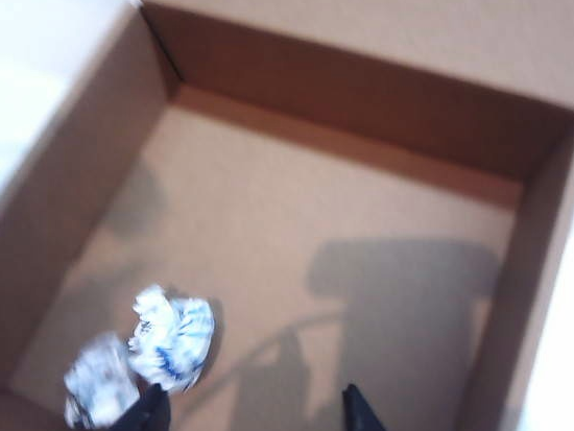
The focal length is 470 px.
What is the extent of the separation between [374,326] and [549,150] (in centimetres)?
10.5

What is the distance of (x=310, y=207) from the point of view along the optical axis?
23.6cm

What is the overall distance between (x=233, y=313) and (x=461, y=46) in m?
0.152

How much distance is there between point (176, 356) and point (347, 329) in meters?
0.074

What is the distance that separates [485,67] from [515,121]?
2.5 centimetres

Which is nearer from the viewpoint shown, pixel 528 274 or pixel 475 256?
pixel 528 274

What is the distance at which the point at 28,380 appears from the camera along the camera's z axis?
227 mm

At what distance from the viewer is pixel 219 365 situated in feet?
0.708

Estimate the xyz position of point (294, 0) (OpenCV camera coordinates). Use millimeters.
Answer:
(4, -95, 211)

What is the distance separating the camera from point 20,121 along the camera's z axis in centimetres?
28.0

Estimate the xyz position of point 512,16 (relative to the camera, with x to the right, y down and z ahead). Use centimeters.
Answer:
(9.2, -8.1, 19.1)

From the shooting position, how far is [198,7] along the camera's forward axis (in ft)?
0.694

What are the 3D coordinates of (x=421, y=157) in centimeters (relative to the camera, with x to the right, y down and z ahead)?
(6.7, -2.9, 23.6)

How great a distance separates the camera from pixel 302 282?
0.733 ft

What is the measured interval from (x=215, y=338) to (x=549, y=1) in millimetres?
202

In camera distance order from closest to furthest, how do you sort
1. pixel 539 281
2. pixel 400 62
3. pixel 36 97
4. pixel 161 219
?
pixel 539 281 → pixel 400 62 → pixel 161 219 → pixel 36 97

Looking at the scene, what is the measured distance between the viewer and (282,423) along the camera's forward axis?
20.4cm

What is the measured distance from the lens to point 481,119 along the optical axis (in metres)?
0.196

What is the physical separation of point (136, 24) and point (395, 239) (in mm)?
158

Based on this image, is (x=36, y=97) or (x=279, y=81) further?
(x=36, y=97)

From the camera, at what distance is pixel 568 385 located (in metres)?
0.193

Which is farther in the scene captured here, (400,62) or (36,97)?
(36,97)

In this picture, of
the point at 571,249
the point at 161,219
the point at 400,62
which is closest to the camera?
the point at 400,62
